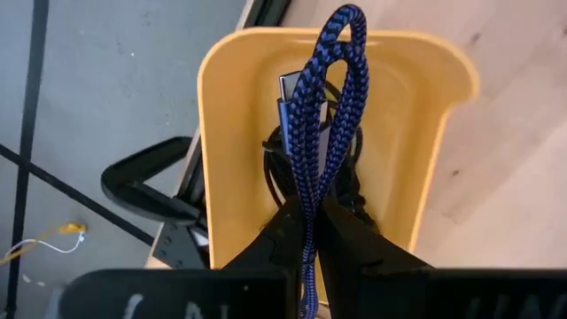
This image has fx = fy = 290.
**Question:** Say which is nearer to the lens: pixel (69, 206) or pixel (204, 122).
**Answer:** pixel (204, 122)

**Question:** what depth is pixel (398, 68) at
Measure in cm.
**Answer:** 20.4

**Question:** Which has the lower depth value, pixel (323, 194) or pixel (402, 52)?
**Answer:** pixel (323, 194)

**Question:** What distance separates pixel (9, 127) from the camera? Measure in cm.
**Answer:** 137.0

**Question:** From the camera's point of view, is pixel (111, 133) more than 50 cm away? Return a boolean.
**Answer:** True

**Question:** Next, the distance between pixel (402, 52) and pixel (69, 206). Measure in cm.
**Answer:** 178.4

